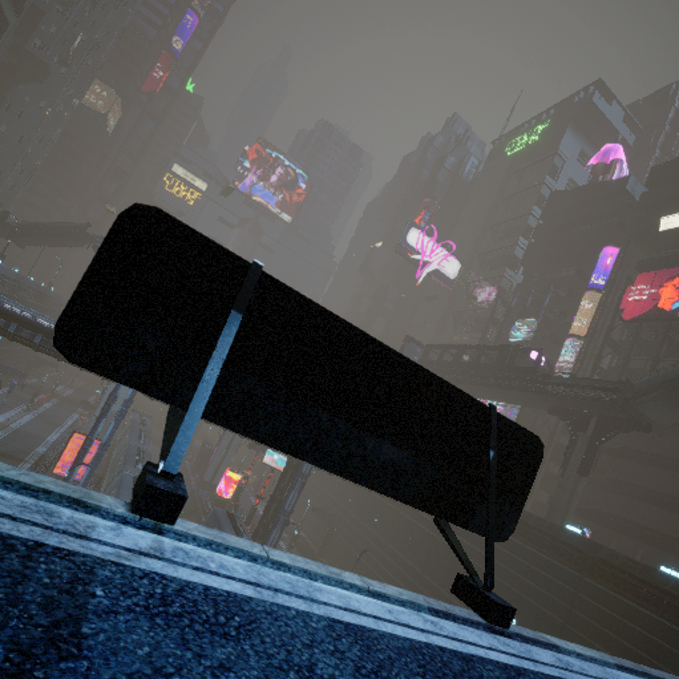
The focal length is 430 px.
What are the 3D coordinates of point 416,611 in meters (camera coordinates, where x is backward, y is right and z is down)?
(-4.50, 0.86, 3.03)

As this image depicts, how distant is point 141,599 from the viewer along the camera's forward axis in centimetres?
243

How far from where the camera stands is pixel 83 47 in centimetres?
6645

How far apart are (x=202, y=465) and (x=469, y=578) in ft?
188

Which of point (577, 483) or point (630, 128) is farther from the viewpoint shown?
point (630, 128)

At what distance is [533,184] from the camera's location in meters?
75.6

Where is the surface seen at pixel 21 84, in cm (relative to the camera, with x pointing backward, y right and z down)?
(-6320, -4503, -3586)

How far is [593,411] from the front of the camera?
32439 millimetres

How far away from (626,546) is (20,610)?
41.3 meters

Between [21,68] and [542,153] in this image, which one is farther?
[542,153]

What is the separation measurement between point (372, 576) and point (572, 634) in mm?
19169

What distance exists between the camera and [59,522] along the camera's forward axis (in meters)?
2.88

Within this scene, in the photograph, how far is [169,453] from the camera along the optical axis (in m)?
4.03

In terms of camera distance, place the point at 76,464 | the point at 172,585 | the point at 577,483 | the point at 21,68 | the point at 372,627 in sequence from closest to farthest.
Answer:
1. the point at 172,585
2. the point at 372,627
3. the point at 76,464
4. the point at 577,483
5. the point at 21,68

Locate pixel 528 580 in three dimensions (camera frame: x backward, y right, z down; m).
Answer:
(-26.48, 12.25, 15.67)

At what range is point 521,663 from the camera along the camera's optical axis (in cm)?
430

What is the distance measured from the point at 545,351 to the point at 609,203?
19252 millimetres

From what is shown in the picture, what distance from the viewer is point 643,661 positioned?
64.6 ft

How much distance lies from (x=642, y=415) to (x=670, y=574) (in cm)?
1025

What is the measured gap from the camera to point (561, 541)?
2641 centimetres

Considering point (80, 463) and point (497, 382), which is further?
point (497, 382)

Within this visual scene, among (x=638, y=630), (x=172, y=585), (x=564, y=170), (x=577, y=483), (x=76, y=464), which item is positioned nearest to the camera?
(x=172, y=585)

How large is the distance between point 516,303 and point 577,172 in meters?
34.8
